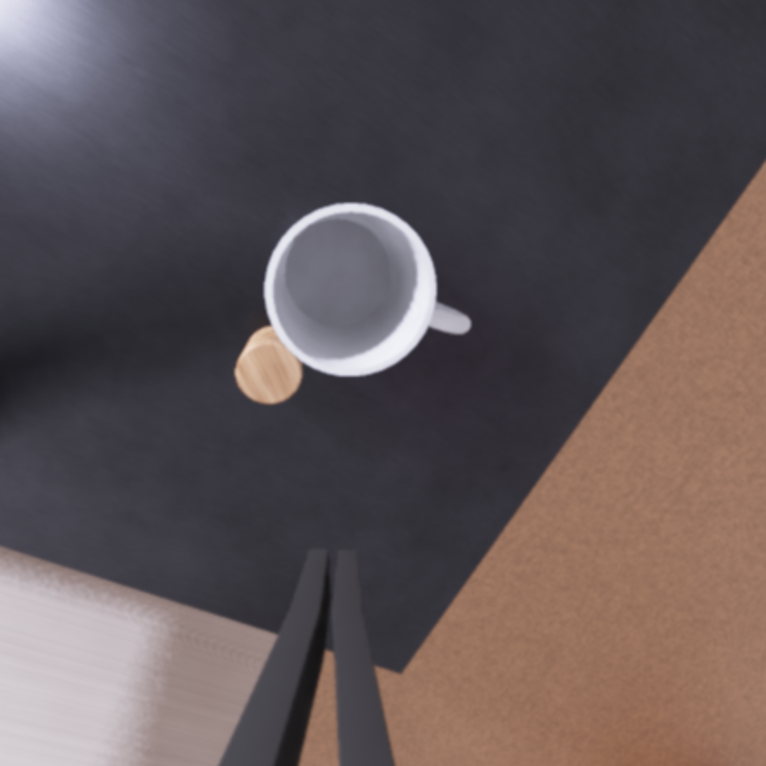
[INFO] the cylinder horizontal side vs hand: left
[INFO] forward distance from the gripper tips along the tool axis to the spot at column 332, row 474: 19.7 cm
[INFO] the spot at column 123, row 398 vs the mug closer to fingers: the mug
